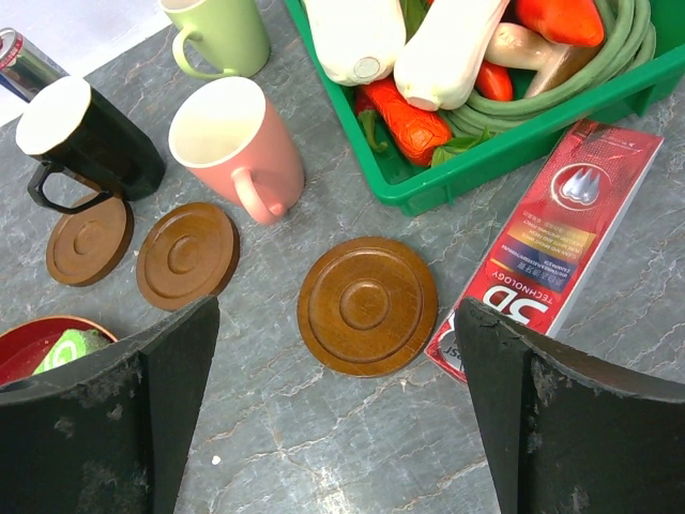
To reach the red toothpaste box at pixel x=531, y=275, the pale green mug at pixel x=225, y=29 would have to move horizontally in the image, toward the right.
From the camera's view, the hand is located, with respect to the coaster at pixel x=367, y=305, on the left.
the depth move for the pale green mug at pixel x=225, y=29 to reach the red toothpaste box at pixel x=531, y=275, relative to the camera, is closer
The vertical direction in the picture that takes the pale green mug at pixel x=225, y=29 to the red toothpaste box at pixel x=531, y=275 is down.
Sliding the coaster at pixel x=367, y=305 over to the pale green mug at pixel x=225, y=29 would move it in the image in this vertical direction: up.
